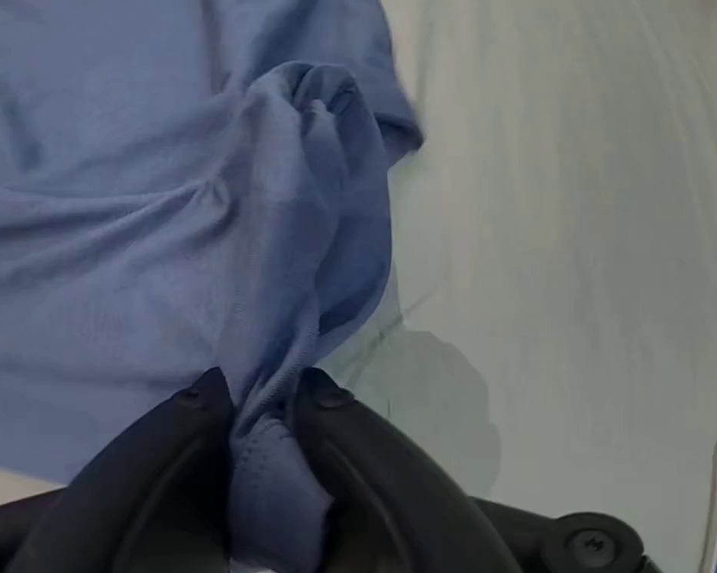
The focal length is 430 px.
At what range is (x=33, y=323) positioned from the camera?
6.30 inches

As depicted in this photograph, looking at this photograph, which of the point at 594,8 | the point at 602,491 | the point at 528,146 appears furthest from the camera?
the point at 594,8

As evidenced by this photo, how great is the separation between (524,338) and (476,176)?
0.08 metres

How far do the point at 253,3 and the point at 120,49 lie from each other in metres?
0.08

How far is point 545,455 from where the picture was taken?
183mm

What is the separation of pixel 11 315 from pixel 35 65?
0.16m

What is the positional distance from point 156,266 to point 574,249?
0.20 m

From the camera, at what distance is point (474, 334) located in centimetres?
19.0

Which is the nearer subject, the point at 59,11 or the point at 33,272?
the point at 33,272

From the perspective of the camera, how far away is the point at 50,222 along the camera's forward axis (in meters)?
0.17

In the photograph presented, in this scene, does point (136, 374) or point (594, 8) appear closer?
point (136, 374)

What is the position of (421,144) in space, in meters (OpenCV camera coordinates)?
(0.033, -0.069, 0.206)

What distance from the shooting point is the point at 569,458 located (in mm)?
184

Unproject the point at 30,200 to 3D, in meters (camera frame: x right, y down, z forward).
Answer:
(-0.154, -0.035, 0.161)

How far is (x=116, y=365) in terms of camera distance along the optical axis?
0.16 m

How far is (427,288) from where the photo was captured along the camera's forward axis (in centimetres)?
19.2

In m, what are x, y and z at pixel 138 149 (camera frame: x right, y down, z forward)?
(-0.103, -0.063, 0.179)

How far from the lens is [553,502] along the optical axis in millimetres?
179

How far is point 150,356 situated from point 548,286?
18.1cm

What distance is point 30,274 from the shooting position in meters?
0.16

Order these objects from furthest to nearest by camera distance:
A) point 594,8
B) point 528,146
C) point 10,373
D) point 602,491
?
point 594,8 > point 528,146 > point 602,491 > point 10,373

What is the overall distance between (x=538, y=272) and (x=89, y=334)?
0.21 metres

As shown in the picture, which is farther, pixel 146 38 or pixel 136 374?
pixel 146 38
